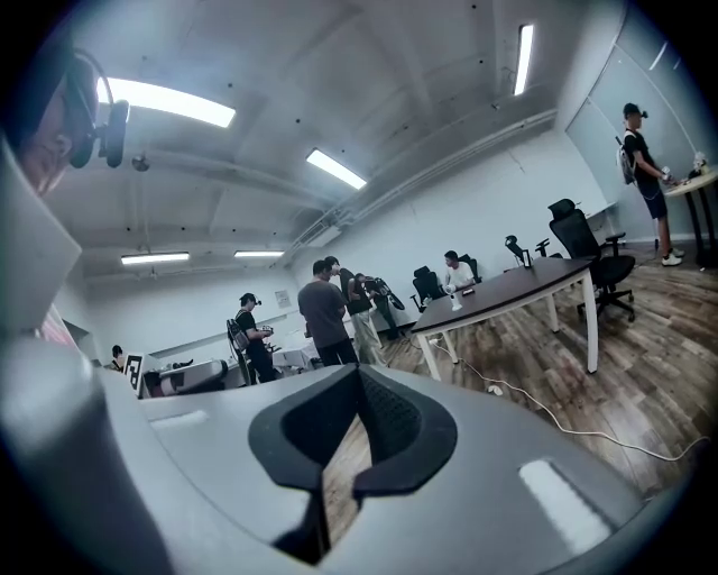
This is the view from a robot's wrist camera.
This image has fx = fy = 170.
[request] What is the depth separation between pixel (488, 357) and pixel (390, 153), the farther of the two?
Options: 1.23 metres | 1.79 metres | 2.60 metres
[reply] 1.79 metres
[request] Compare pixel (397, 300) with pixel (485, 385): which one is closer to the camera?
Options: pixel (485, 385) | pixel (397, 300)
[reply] pixel (485, 385)
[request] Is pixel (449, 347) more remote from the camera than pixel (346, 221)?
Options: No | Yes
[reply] No
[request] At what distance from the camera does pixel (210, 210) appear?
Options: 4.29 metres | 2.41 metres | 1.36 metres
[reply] 2.41 metres
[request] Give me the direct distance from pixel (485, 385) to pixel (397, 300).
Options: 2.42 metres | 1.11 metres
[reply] 2.42 metres
